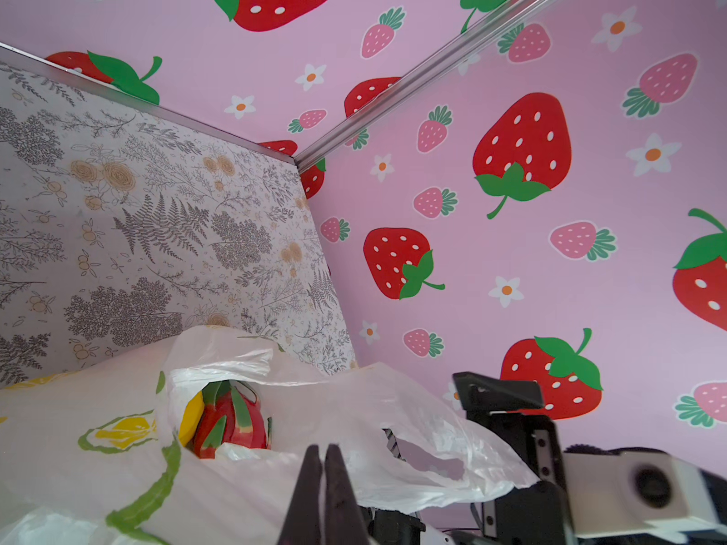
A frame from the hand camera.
Give the depth of pixel (438, 233) relative to the camera. Answer in millimeters.
741
How much distance separates the camera from pixel (284, 300)? Answer in millimeters.
606
Please tell me the depth of pixel (339, 86) as seen from the camera. Answer in millimeters.
667
In this picture, how far from the camera is pixel (404, 184)? Answer in millimeters.
769
If I'm looking through this camera, how far away is pixel (326, 199)? Answer in millimeters.
860
